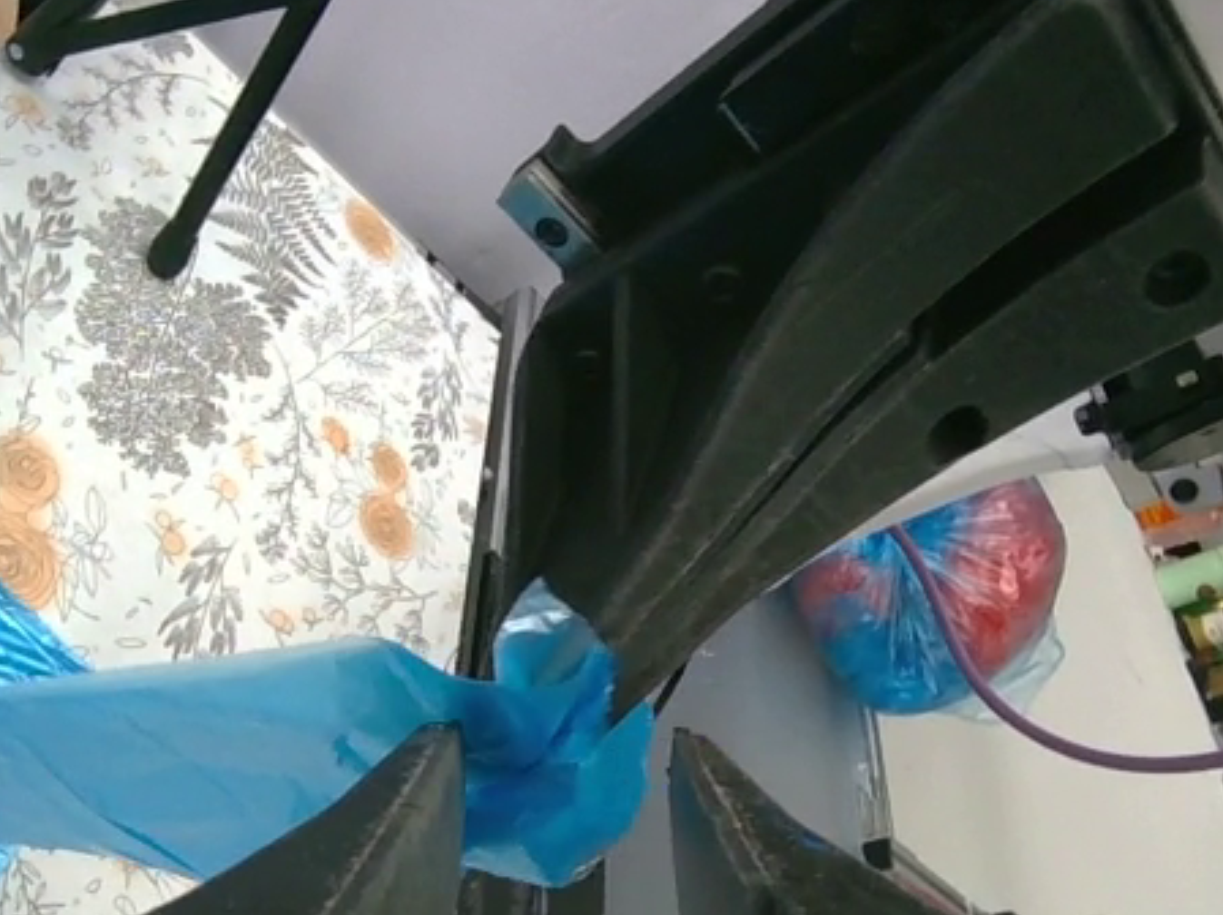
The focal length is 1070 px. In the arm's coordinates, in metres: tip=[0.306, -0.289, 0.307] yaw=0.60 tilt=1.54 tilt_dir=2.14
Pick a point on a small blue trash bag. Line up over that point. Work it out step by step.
Small blue trash bag: pixel (175, 766)
Spot straight below the gripper: (565, 748)
Gap right in the picture: about -0.027 m
Gap up in the picture: about 0.005 m
Picture right, in the arm's axes = (cos(yaw), sin(yaw)) = (cos(0.60), sin(0.60)) = (0.825, 0.565)
Picture up, in the arm's axes = (-sin(yaw), cos(yaw)) = (-0.565, 0.825)
Move = gap right * picture right + gap up * picture up = -0.027 * (0.825, 0.565) + 0.005 * (-0.565, 0.825) = (-0.025, -0.011) m
Target = tip + move = (0.306, -0.289) + (-0.025, -0.011) = (0.281, -0.300) m
Distance to move = sqrt((-0.025)^2 + (-0.011)^2) = 0.027 m
Lined up to begin with (within 0.02 m)? 0.027 >= 0.02, so no
